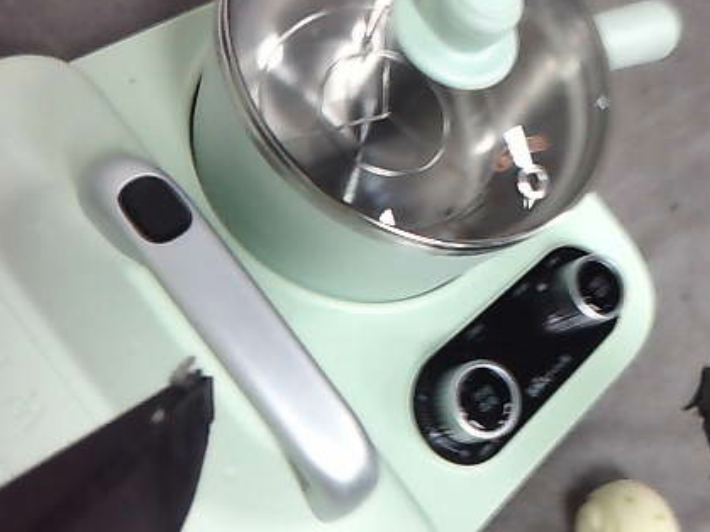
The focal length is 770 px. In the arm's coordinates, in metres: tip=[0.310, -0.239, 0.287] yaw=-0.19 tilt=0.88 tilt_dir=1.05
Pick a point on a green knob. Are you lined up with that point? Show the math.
Green knob: pixel (468, 11)
Where the gripper would land if lowered straight down: (284, 498)
Error right in the picture ≈ 0.029 m
Error up in the picture ≈ 0.141 m
Picture right, in the arm's axes = (cos(yaw), sin(yaw)) = (cos(-0.19), sin(-0.19)) = (0.982, -0.189)
Picture up, in the arm's axes = (-sin(yaw), cos(yaw)) = (0.189, 0.982)
Move = error right * picture right + error up * picture up = 0.029 * (0.982, -0.189) + 0.141 * (0.189, 0.982) = (0.055, 0.133) m
Target = tip + move = (0.310, -0.239) + (0.055, 0.133) = (0.365, -0.106) m
Distance to move = sqrt(0.055^2 + 0.133^2) = 0.144 m
Lined up (within 0.02 m)? 0.144 >= 0.02, so no
